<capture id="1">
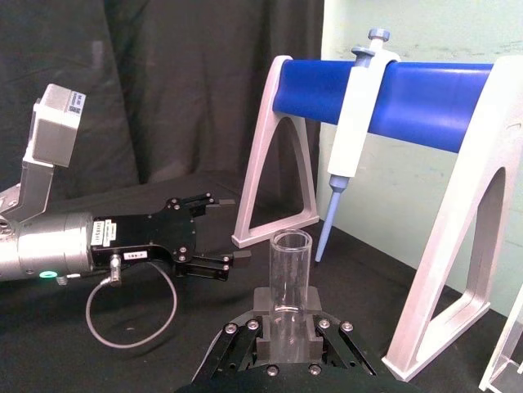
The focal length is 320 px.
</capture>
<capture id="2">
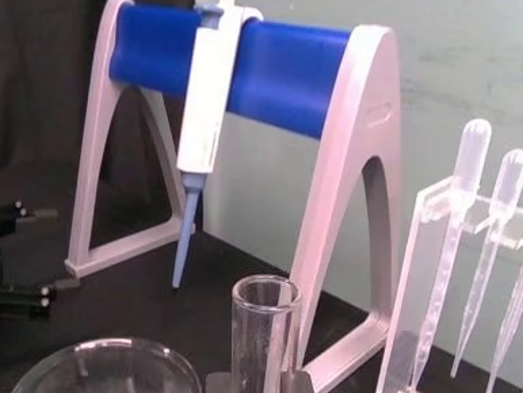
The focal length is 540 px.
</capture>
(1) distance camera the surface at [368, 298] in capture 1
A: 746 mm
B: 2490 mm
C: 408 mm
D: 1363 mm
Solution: C: 408 mm
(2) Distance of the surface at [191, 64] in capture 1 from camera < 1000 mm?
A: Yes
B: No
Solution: A: Yes
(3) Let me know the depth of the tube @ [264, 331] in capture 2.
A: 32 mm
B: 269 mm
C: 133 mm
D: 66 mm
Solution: C: 133 mm
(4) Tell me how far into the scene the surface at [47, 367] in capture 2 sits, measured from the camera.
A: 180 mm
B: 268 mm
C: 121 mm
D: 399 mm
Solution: B: 268 mm
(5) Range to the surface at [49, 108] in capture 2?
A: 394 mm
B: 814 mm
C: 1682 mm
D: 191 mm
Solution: B: 814 mm
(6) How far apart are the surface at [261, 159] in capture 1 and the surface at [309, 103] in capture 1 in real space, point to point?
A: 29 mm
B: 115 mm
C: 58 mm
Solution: B: 115 mm
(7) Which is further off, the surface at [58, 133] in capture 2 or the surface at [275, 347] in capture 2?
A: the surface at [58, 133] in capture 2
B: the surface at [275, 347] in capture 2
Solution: A: the surface at [58, 133] in capture 2
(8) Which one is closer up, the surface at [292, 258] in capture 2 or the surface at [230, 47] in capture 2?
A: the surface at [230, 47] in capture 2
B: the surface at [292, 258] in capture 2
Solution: A: the surface at [230, 47] in capture 2
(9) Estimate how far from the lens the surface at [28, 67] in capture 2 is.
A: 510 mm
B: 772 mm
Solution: B: 772 mm
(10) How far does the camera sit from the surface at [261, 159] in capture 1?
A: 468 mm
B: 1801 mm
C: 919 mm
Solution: A: 468 mm
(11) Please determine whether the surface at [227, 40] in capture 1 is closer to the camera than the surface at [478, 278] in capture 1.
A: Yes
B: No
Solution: B: No
